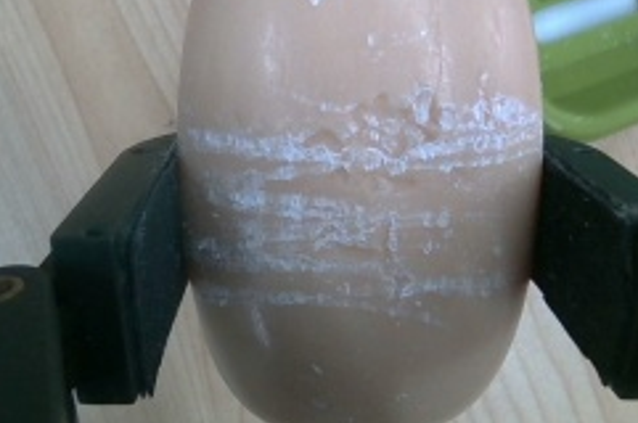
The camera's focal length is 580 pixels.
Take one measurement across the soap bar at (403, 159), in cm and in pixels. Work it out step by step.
Real span ≈ 5.0 cm
Opposite edges: (181, 159), (538, 159)
Apparent span = 538 - 181 = 357 px
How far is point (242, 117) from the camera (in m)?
0.074
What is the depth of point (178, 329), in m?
0.164
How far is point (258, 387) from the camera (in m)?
0.084
